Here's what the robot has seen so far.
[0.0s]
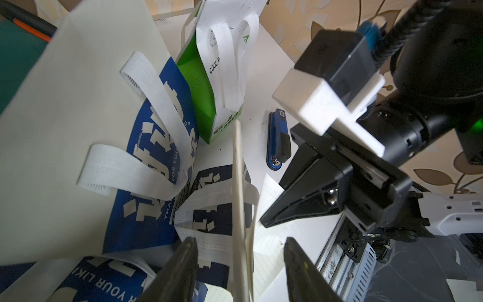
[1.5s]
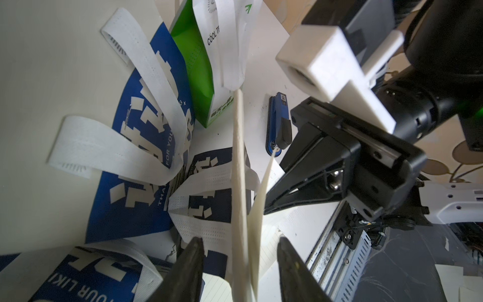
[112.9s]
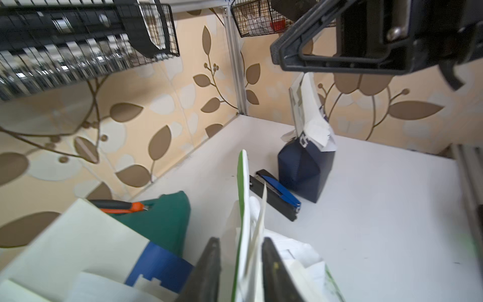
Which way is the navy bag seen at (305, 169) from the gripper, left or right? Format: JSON {"result": "right"}
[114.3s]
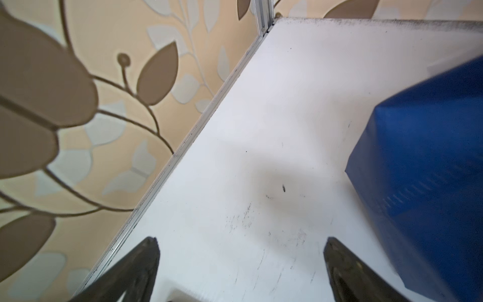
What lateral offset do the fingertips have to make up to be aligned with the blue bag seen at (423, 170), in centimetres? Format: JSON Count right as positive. {"right_cm": 10.4}
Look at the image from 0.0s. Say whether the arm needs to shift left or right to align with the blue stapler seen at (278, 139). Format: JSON {"result": "right"}
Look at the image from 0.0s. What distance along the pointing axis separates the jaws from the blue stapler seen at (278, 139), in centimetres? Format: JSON {"result_cm": 31.2}
